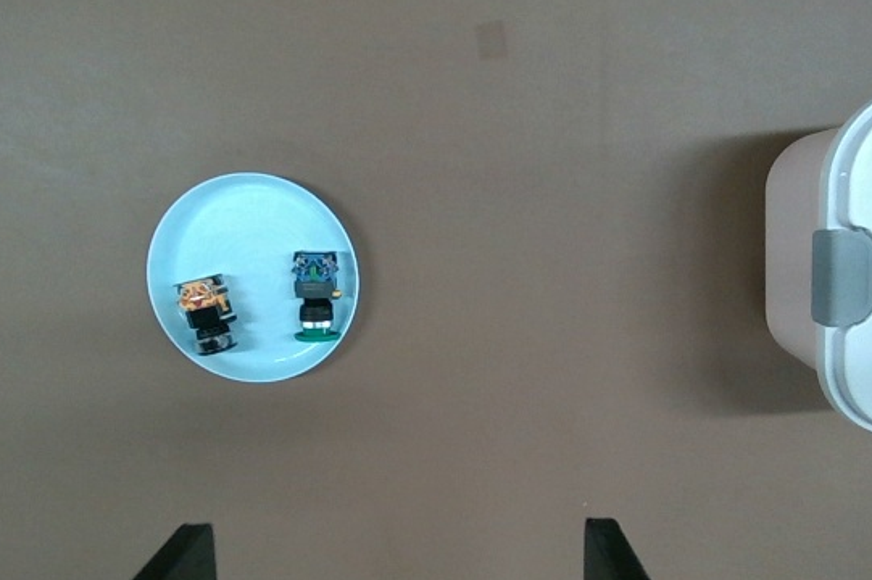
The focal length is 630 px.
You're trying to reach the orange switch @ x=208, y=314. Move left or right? Left
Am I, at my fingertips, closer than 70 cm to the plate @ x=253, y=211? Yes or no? Yes
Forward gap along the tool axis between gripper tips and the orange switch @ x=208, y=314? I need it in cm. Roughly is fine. About 37 cm
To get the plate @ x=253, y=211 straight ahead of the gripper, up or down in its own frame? Up
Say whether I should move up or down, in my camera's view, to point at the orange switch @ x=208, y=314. Up
